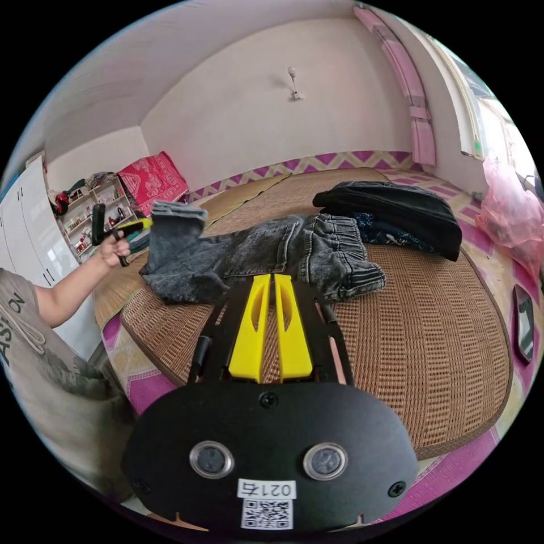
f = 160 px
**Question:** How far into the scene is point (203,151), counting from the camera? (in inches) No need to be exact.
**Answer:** 81

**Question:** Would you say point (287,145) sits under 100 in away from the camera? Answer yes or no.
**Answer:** Yes

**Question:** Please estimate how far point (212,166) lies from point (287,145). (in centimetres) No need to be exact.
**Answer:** 133

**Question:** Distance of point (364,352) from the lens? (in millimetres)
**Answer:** 211

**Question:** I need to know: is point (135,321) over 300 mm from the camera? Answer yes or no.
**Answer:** Yes

